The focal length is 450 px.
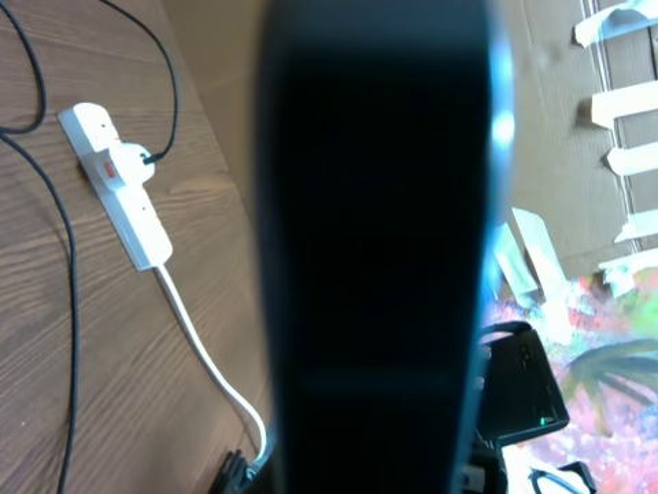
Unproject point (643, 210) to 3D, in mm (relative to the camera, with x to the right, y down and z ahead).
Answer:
(633, -73, 844)

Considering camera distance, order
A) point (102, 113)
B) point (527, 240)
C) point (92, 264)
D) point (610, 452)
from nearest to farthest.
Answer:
point (92, 264)
point (102, 113)
point (527, 240)
point (610, 452)

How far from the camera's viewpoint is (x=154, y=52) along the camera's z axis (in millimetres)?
785

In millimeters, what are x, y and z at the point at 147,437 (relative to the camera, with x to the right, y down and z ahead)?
(-200, 211, 508)

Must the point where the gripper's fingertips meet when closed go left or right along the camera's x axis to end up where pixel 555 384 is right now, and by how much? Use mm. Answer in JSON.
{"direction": "right", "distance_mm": 125}

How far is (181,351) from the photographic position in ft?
2.00

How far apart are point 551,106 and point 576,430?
0.76 meters

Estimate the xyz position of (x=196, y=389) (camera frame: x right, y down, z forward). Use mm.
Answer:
(-177, 191, 613)

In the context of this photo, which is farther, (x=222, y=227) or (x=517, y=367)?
(x=222, y=227)

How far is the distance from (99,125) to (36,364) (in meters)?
0.28

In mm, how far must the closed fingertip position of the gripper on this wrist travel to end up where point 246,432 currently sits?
667

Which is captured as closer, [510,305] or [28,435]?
[28,435]

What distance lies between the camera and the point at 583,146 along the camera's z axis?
824mm

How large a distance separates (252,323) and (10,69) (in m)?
0.51

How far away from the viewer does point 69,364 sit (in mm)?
444

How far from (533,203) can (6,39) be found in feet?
2.80

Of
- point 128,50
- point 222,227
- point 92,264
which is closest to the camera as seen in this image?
point 92,264

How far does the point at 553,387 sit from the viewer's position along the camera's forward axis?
24.7 centimetres

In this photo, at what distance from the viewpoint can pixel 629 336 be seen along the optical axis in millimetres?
931

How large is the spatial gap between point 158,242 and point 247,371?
0.29 meters

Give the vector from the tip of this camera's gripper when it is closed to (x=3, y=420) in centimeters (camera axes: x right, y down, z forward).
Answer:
(-26.5, 10.4, 27.7)

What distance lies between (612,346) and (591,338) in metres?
0.05

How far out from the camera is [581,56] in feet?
2.56

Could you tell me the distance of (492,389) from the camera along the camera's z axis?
25.6cm

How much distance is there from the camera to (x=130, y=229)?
1.834 feet

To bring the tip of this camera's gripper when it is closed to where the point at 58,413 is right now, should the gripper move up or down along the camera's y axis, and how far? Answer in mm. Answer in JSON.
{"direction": "down", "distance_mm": 116}

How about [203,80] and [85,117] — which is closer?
[85,117]
